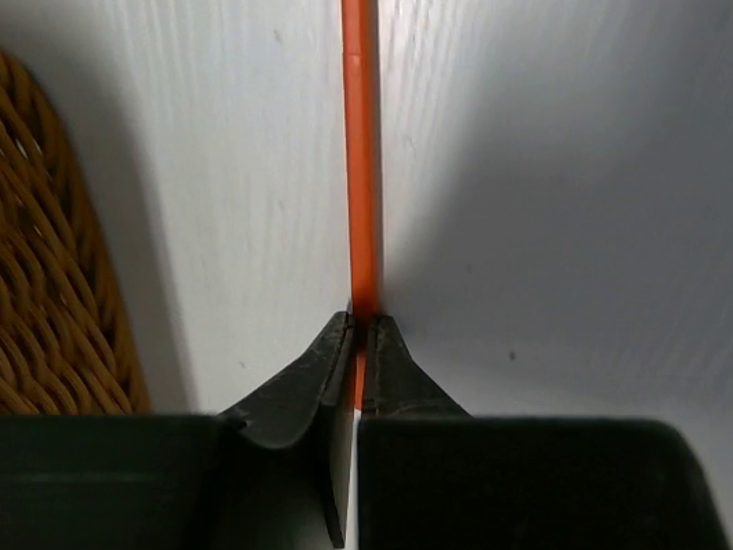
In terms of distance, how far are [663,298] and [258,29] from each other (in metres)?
0.106

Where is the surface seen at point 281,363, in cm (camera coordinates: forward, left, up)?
(17.1, 2.6, -2.8)

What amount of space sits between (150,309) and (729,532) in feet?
0.620

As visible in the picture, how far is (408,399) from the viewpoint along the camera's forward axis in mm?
87

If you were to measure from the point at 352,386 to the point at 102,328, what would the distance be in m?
0.100

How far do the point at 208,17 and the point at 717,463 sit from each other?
0.554ft

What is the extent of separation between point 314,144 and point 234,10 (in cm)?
3.2

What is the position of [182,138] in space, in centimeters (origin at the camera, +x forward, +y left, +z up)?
(13.4, 4.5, 3.4)

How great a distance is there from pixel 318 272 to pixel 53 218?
0.246 ft

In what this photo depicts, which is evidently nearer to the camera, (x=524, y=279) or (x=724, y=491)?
(x=524, y=279)

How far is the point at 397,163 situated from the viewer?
0.395 ft

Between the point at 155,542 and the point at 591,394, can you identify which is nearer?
the point at 155,542

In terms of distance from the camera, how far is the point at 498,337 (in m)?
0.140

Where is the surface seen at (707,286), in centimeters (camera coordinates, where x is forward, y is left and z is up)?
(11.5, -7.5, -0.2)

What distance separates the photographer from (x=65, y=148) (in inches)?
5.71

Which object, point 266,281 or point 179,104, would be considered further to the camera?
point 266,281

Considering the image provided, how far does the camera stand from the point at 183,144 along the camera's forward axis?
135 mm

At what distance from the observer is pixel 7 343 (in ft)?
0.466

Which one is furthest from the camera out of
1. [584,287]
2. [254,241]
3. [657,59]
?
[254,241]

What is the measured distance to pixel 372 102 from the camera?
112mm

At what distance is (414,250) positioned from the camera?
0.132m

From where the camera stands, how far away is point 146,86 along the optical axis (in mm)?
128

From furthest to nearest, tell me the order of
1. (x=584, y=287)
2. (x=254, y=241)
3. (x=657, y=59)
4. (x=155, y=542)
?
(x=254, y=241) → (x=584, y=287) → (x=657, y=59) → (x=155, y=542)
